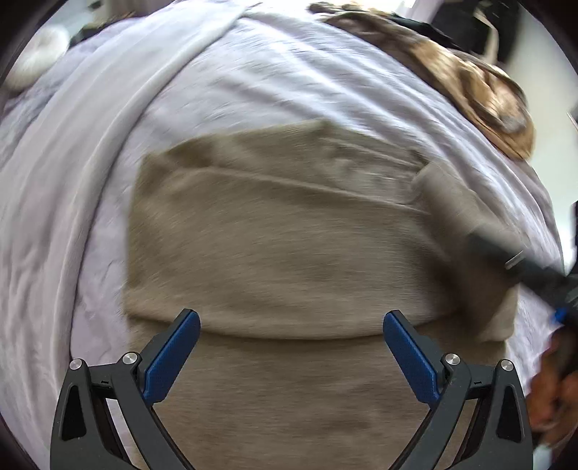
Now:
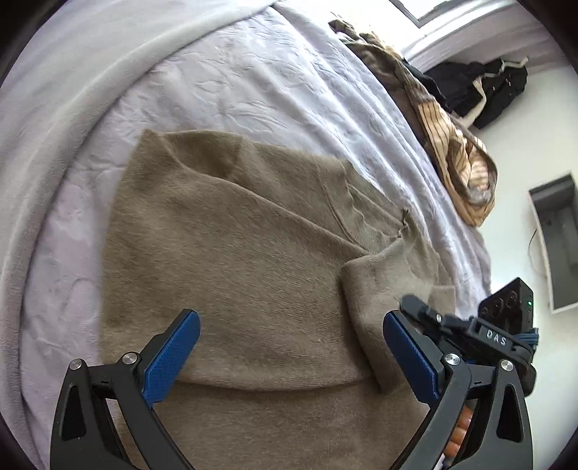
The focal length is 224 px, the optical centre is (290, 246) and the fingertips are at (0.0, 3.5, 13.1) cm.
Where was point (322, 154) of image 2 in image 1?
[295, 122]
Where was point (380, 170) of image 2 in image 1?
[372, 118]
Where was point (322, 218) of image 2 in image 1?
[298, 175]
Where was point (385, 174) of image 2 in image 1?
[379, 120]
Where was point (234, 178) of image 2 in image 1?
[216, 164]
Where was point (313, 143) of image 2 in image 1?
[288, 116]
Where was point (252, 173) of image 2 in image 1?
[230, 157]
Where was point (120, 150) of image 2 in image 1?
[130, 174]
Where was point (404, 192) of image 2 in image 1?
[408, 132]
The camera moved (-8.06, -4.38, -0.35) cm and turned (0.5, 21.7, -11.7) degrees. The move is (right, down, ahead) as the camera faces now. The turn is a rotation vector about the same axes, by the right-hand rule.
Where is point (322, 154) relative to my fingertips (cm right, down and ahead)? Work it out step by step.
Same point in image 1: (295, 122)
Lens distortion: significant, but it mostly cancels in the depth
Corrected for the turn = (295, 122) rotated by (-0.5, -21.7, 11.7) degrees = (234, 114)
Disparity in x = 234 − 322 = -88 px
Pixels from centre = 234 − 290 = -56 px
Depth = (focal length × move right − pixels from centre × move ahead) ÷ disparity = (224 × (-8.06) − (-56) × (-0.35)) ÷ (-88) = (-1805.44 − 19.6) ÷ (-88) = -1825.04 ÷ (-88) = 20.7 cm
Right of the camera ≈ 3.1 cm
Down from the camera ≈ -9.1 cm
Offset = (right, down, depth) − fingertips = (3.1, -9.1, 20.7) − (0.0, 3.5, 13.1) = (3.1, -12.6, 7.6) cm
Would the fingertips close on that exact spot? no
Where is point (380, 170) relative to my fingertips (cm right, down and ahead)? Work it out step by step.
Same point in image 1: (372, 118)
Lens distortion: too large to triangulate
Estimated depth ≈ 26.5 cm
Right of the camera ≈ 11.8 cm
Down from the camera ≈ -10.0 cm
Offset = (right, down, depth) − fingertips = (11.8, -10.0, 26.5) − (0.0, 3.5, 13.1) = (11.8, -13.5, 13.4) cm
Would the fingertips close on that exact spot? no
